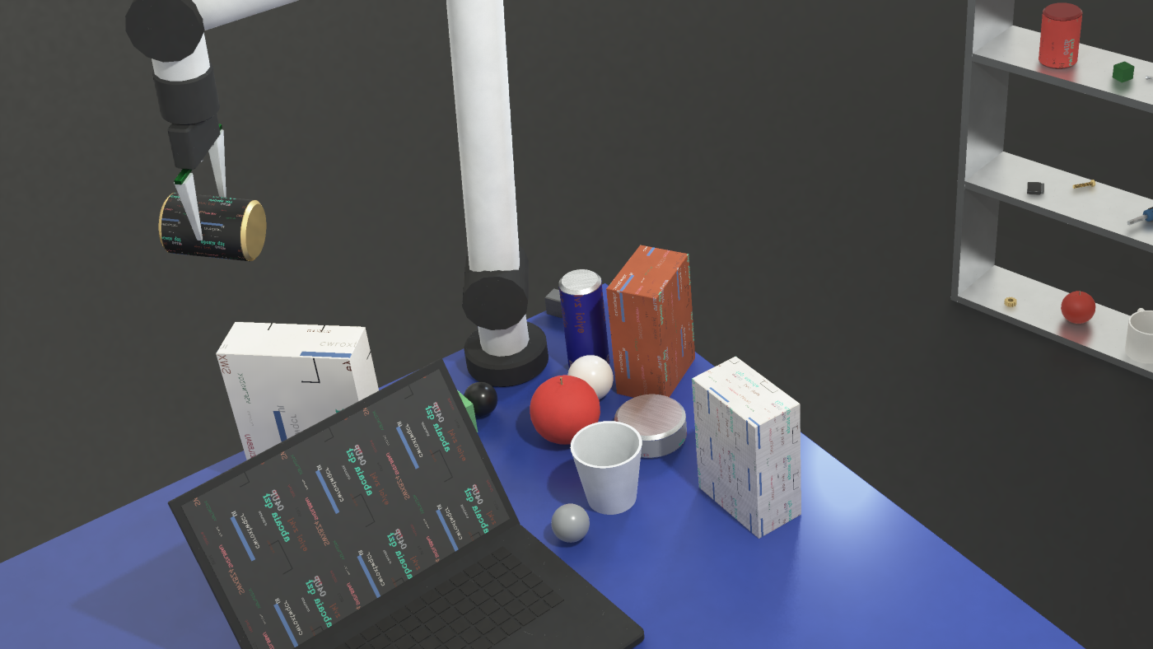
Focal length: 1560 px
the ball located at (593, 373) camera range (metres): 1.91
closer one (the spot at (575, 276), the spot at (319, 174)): spot at (575, 276)
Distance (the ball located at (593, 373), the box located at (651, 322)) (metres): 0.11
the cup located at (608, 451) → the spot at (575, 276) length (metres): 0.25
